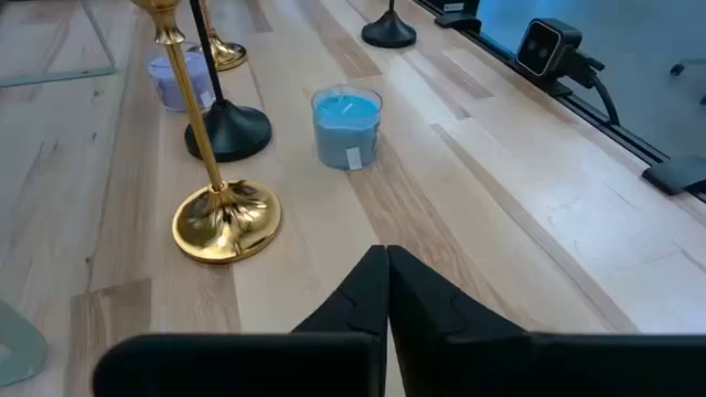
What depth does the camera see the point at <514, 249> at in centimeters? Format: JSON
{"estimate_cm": 23.0}
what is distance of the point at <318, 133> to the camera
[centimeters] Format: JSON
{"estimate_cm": 27.3}
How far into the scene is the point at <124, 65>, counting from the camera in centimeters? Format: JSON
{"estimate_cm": 40.0}
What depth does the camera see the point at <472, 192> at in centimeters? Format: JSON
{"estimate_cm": 26.7}
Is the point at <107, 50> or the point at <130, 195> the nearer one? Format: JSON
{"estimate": "point at <130, 195>"}
